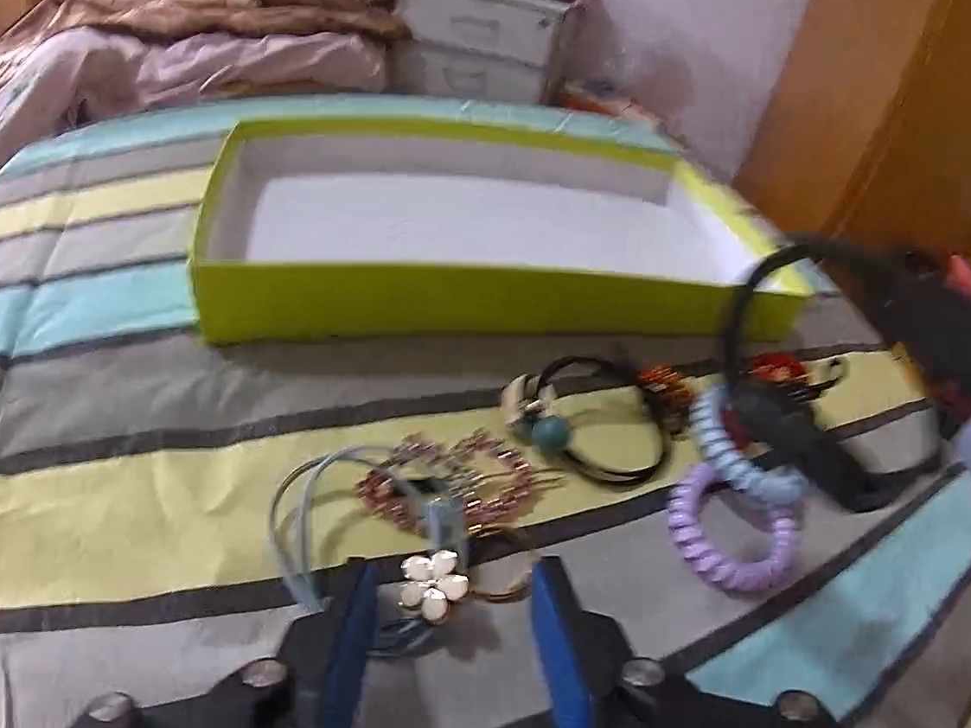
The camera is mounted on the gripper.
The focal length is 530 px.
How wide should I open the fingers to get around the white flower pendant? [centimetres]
1.6 cm
